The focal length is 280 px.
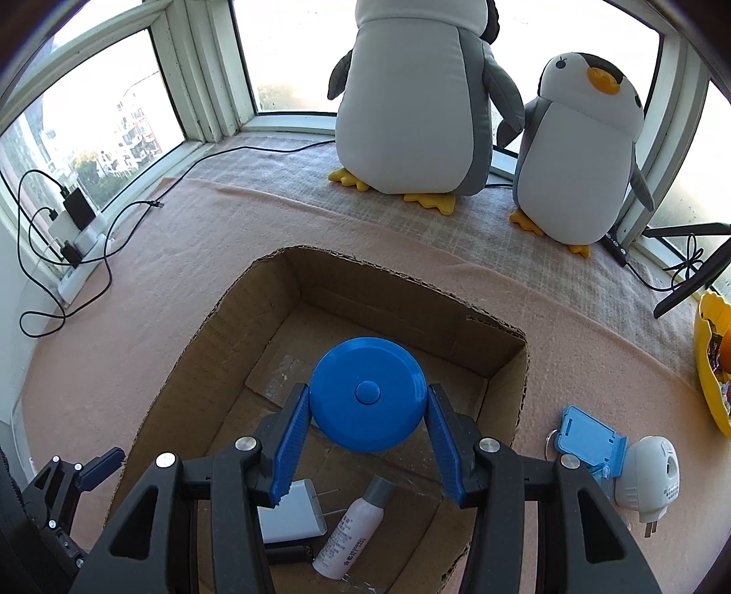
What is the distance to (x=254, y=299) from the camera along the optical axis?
0.173m

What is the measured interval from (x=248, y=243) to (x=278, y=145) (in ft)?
0.781

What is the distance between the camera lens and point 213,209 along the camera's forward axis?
0.987 feet

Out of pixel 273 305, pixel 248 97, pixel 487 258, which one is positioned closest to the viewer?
pixel 273 305

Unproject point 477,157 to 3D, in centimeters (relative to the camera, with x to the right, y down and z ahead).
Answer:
(10.7, -15.5, 22.6)

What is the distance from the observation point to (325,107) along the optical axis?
37.7cm

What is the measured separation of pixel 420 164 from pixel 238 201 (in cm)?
22.0

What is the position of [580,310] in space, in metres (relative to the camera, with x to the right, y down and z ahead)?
(0.198, -0.006, 0.207)

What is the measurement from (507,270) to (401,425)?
0.192 m

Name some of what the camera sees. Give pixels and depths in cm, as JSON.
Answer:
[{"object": "white bottle", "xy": [349, 532], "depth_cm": 11.8}, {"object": "open cardboard box", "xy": [498, 361], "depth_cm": 15.0}, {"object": "round blue disc", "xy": [368, 393], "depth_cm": 10.7}, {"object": "white charger", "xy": [293, 514], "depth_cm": 12.1}, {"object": "blue folding stand", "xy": [591, 432], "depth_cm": 14.6}]

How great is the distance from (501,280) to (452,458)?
0.189 meters

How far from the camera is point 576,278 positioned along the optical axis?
22.4 cm

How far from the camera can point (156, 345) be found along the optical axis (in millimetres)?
208

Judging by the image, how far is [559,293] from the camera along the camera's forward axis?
0.715ft

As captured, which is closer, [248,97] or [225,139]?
[248,97]

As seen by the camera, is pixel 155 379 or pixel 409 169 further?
pixel 409 169

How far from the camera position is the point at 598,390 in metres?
0.167

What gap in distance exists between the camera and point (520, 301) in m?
0.211
